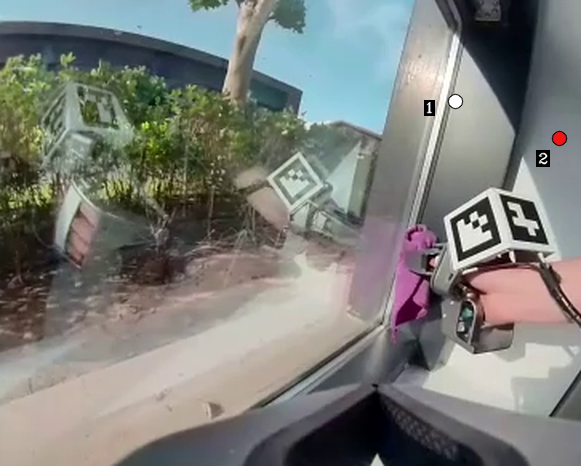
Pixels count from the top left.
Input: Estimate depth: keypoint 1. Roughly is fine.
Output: 30cm
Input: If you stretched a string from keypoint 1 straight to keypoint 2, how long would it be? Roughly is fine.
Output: 17cm
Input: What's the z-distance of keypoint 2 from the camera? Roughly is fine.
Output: 20cm
